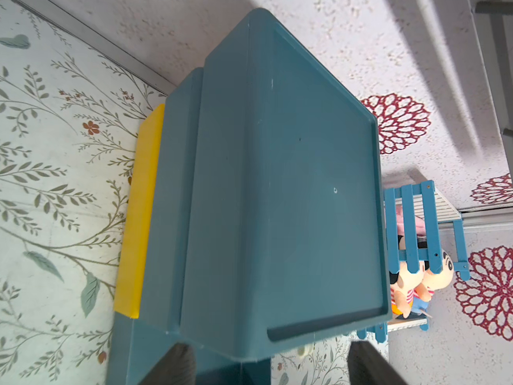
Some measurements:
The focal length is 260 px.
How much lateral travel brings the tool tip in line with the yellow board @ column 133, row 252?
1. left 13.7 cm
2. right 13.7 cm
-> 1.
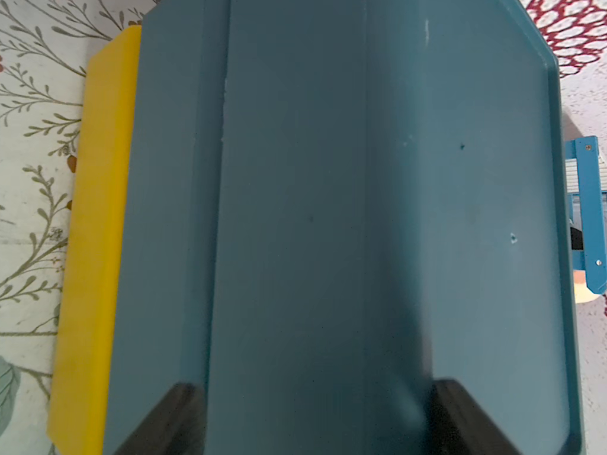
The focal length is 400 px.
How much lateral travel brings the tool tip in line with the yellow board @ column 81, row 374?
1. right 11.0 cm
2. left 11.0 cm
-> 2.
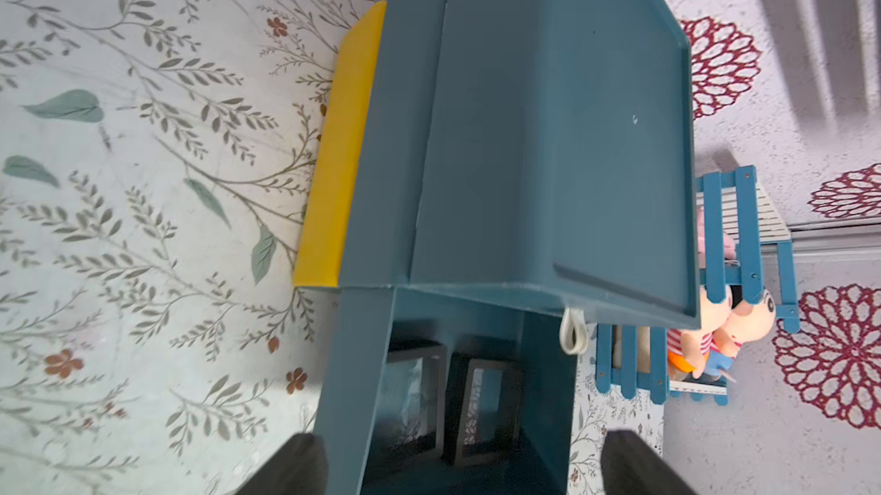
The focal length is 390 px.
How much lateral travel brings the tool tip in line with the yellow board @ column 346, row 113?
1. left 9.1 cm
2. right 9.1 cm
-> 1.
